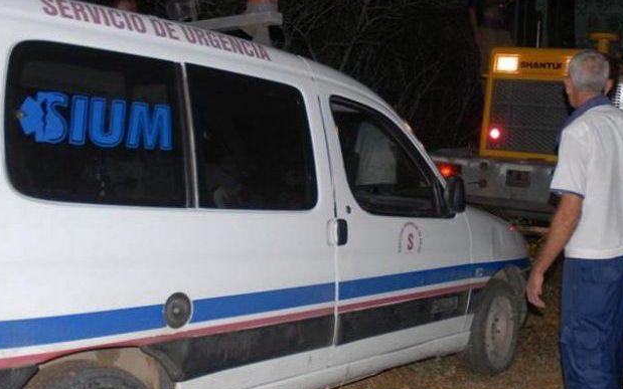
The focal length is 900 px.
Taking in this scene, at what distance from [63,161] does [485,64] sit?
28.4 feet

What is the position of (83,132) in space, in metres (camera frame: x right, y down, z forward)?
(-0.86, -0.24, 3.48)

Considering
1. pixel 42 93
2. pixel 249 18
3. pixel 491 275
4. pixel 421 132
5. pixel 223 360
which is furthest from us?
pixel 421 132

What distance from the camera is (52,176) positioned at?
336 cm

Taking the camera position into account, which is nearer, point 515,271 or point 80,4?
point 80,4

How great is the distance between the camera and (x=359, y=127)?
4904mm

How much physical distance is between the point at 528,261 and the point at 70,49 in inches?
153

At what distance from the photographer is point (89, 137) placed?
3497mm

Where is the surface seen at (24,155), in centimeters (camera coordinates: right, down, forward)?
(-102, -14, 327)

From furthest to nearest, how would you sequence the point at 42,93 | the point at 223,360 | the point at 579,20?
the point at 579,20, the point at 223,360, the point at 42,93

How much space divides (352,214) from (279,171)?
52 cm

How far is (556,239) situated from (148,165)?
1.90 m

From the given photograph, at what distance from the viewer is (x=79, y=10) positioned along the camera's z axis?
3.55 meters

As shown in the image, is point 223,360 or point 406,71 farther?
point 406,71

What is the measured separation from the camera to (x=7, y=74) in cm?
324

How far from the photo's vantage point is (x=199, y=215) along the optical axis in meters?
3.81

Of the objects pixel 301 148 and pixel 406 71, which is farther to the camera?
pixel 406 71

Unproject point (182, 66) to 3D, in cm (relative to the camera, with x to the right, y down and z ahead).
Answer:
(-55, -54, 386)

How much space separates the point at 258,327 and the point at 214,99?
104 centimetres

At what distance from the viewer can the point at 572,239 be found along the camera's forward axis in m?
4.27

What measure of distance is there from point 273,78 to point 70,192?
126 cm

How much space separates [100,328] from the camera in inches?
137

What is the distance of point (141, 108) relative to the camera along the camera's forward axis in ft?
12.1
